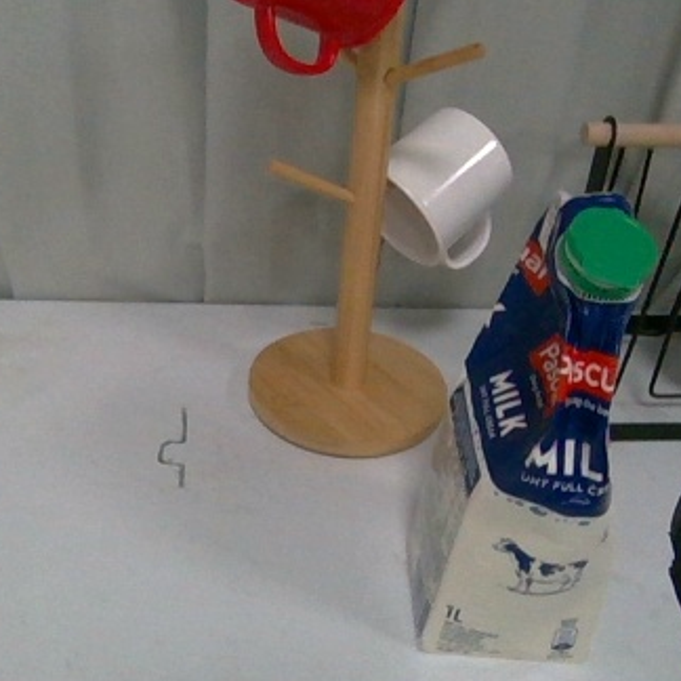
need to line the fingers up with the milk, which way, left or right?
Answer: right
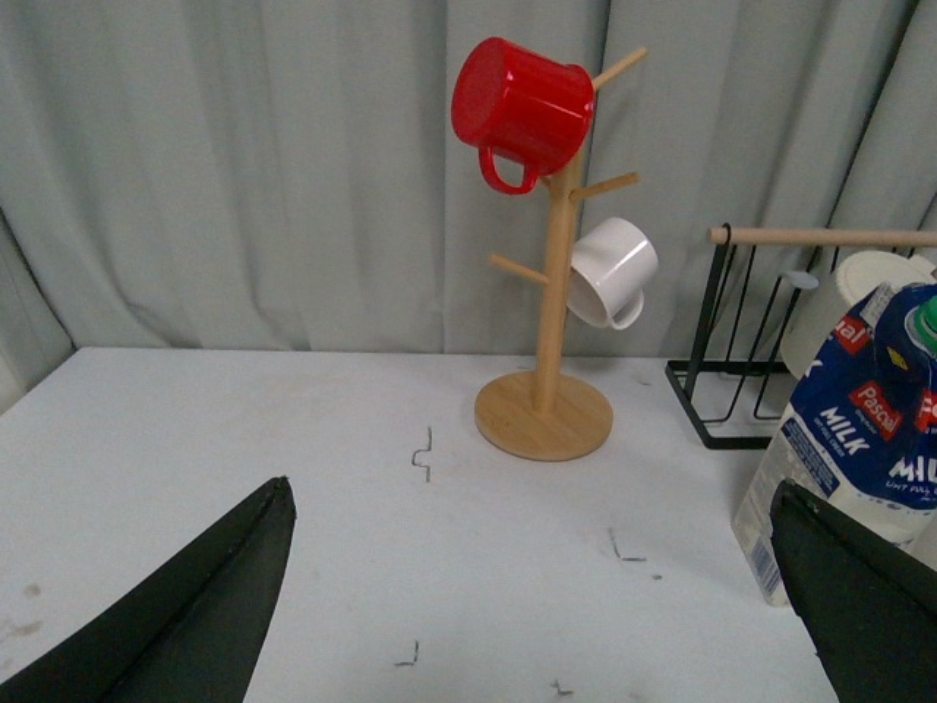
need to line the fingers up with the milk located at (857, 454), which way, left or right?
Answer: right
